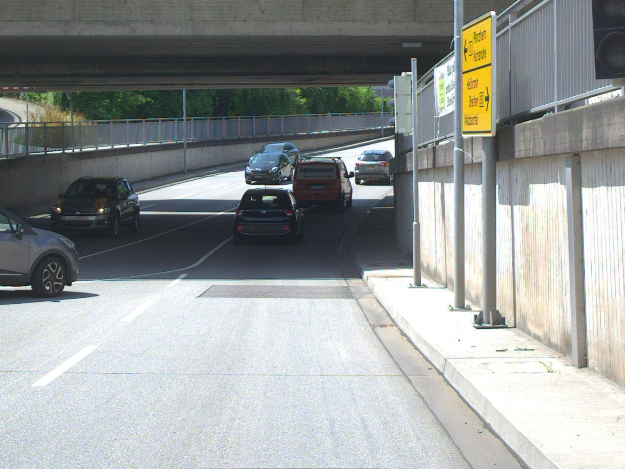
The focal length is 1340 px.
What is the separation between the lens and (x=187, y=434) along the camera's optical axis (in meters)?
9.00

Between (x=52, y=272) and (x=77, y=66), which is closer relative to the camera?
(x=52, y=272)

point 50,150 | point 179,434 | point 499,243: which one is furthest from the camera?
point 50,150

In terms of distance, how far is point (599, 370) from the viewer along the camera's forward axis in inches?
434

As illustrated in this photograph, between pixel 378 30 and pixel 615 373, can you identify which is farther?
pixel 378 30

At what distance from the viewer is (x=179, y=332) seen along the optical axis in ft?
52.2

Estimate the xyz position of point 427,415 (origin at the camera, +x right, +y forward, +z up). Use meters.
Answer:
(0.86, 9.99, -1.34)

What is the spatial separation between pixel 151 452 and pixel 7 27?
70.4 ft

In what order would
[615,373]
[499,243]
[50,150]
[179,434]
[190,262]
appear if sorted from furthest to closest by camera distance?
[50,150] > [190,262] > [499,243] > [615,373] > [179,434]

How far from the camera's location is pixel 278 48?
3371 centimetres

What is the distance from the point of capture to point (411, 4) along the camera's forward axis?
97.8 feet

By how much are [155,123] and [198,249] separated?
35042mm

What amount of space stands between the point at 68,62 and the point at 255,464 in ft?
106

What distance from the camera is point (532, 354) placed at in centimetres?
1255

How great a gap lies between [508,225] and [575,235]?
3.72 m

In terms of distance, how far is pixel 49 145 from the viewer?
2073 inches

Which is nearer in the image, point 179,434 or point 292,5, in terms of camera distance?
point 179,434

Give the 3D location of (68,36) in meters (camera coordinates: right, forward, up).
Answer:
(-5.26, 28.73, 4.23)

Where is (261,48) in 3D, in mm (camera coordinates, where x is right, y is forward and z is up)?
(-1277, 33628, 4645)

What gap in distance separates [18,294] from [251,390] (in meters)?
10.6

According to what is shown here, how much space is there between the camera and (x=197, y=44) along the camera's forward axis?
3234 cm

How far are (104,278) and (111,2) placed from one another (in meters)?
7.14

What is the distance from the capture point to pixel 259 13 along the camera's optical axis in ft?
95.9
